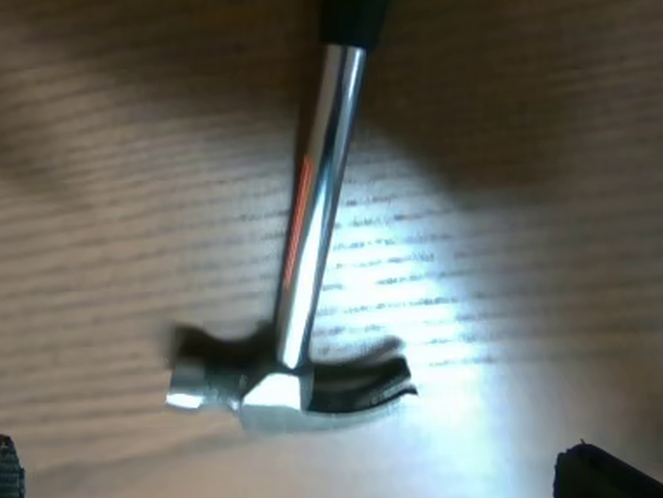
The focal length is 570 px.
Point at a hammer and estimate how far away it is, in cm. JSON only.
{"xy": [254, 375], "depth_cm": 15.4}
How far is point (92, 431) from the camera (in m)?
0.176
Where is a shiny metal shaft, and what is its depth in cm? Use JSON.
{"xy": [342, 73], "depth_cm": 12.2}
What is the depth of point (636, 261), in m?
0.148
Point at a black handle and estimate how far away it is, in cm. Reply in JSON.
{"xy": [349, 9], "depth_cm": 11.4}
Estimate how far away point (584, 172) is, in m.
0.138
